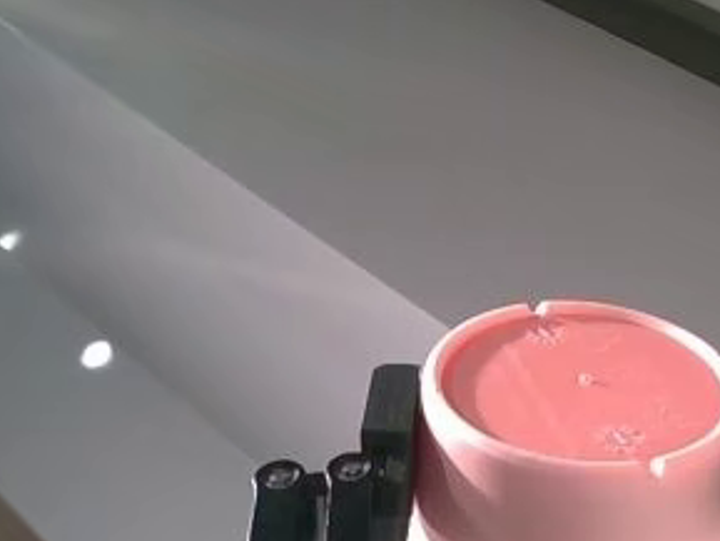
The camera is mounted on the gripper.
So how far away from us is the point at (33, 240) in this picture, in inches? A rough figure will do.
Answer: 54
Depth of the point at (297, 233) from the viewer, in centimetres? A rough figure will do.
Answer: 76
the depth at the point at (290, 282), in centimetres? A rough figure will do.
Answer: 83
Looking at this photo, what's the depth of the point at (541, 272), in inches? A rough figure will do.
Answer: 28
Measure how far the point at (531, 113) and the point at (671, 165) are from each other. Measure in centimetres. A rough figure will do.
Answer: 13
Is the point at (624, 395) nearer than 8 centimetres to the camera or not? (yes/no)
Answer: No
